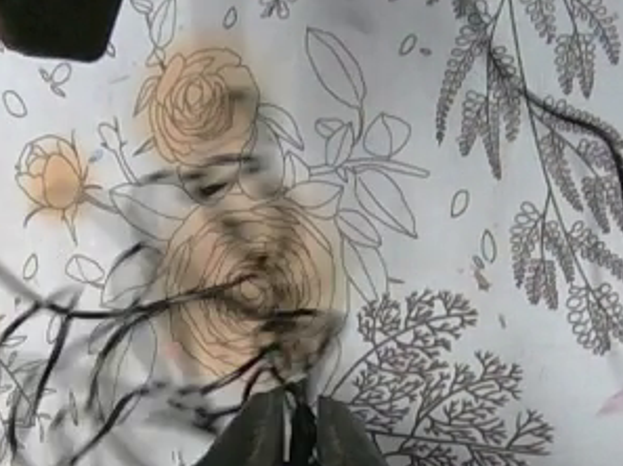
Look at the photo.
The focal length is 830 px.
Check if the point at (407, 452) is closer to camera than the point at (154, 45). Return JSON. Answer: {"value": true}
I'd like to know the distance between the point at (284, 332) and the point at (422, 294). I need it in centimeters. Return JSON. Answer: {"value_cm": 2.9}
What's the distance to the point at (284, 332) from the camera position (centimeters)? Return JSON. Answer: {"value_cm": 16.8}
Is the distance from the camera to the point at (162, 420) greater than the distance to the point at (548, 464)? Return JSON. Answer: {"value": true}
